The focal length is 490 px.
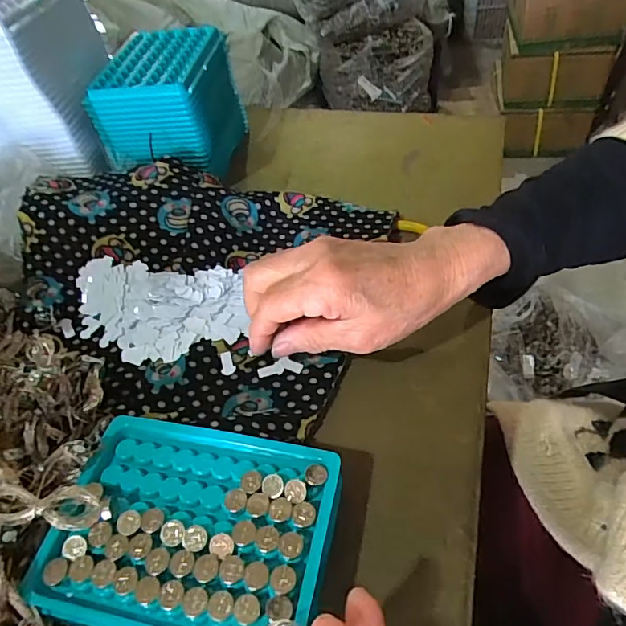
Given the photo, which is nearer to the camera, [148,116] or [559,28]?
[148,116]

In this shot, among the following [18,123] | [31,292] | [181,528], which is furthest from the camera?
[18,123]

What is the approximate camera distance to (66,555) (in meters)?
0.229

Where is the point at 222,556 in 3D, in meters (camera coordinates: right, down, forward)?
(-0.041, 0.112, 0.224)

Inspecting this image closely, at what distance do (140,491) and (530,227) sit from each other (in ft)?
0.871

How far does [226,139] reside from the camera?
0.493 meters

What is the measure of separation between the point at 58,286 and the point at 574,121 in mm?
1762

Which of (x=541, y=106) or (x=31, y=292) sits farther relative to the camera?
(x=541, y=106)

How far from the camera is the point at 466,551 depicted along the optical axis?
245 millimetres

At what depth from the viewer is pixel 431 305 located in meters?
0.279

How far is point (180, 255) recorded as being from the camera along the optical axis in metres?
0.383

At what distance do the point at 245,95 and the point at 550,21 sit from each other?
0.910m

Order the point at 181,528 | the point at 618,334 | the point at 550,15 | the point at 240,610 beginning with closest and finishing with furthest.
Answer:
the point at 240,610, the point at 181,528, the point at 618,334, the point at 550,15

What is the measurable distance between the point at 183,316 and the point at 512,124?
162.3cm

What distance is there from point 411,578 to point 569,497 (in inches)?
5.47

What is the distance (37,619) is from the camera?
0.217 meters

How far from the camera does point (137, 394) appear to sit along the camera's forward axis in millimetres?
320

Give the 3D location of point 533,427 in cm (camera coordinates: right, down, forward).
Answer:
(16.9, 8.8, 37.3)

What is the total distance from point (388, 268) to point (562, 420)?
0.684 ft

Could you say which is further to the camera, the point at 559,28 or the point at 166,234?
the point at 559,28

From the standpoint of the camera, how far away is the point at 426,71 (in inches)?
58.49

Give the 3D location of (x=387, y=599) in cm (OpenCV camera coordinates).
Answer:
(3.6, 13.8, 23.5)

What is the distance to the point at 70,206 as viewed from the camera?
0.383 m
